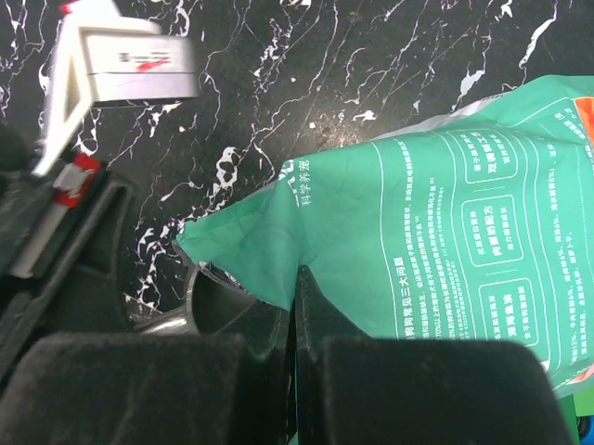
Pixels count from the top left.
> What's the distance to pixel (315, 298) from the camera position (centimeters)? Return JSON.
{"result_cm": 10.6}
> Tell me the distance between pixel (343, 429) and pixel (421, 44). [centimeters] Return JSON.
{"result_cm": 38.6}
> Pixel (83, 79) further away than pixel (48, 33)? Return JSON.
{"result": false}
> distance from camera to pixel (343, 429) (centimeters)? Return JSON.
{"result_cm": 2.9}
